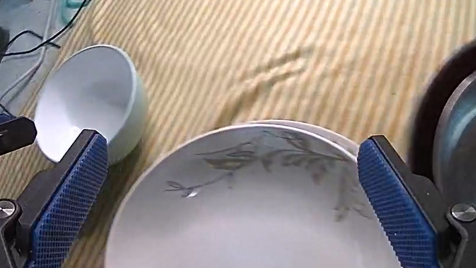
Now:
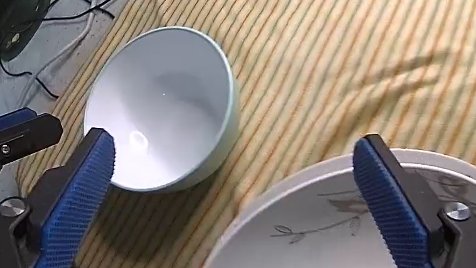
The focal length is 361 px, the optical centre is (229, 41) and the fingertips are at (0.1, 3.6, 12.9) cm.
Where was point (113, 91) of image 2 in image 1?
[55, 101]
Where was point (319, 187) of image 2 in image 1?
[196, 149]
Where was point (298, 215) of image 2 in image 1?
[186, 174]
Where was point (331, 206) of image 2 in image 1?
[209, 165]
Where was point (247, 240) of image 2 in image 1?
[146, 196]
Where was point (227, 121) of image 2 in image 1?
[129, 112]
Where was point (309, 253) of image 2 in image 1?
[200, 204]
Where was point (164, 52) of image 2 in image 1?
[91, 66]
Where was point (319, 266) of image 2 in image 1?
[208, 216]
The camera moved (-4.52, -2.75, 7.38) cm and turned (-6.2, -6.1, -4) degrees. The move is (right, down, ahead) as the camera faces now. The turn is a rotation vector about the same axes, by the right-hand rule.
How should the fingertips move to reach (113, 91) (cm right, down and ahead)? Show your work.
Match in image 1: (55, 101)
Lens distortion: large, but it has little effect on this depth
Without the rotation = (55, 101) rotated by (6.2, 6.1, 4) degrees = (99, 49)
Parallax in y = 49 - 91 = -42 px
Pixels from centre = 49 - 41 = 8 px
Depth = (focal length * move down - pixels from centre * move ahead) / parallax = (361 * (-2.75) - 8 * 7.38) / (-42) = (-992.75 - 59.04) / (-42) = -1051.79 / (-42) = 25.0 cm
Right of the camera: about -8.4 cm
Down from the camera: about 3.7 cm
Offset = (right, down, depth) - fingertips = (-8.4, 3.7, 25.0) - (0.1, 3.6, 12.9) = (-8.5, 0.1, 12.1) cm
Is that point where the fingertips would close? no
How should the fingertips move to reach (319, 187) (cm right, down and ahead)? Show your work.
Match in image 1: (196, 149)
Lens distortion: too large to triangulate
Depth by eye: about 15.9 cm
Right of the camera: about 4.3 cm
Down from the camera: about 7.0 cm
Offset = (right, down, depth) - fingertips = (4.3, 7.0, 15.9) - (0.1, 3.6, 12.9) = (4.2, 3.4, 3.0) cm
Is that point where the fingertips would close? no
